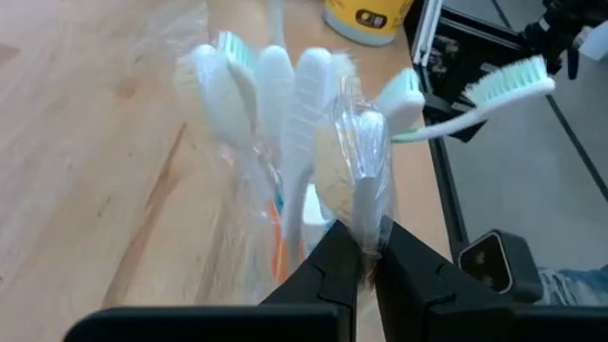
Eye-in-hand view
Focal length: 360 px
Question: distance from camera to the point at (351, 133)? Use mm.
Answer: 87

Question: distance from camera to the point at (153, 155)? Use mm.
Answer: 273

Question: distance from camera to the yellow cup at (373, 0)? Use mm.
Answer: 416

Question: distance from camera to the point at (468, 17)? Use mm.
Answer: 569

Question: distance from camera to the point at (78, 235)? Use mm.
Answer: 223

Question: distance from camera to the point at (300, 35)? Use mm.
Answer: 434

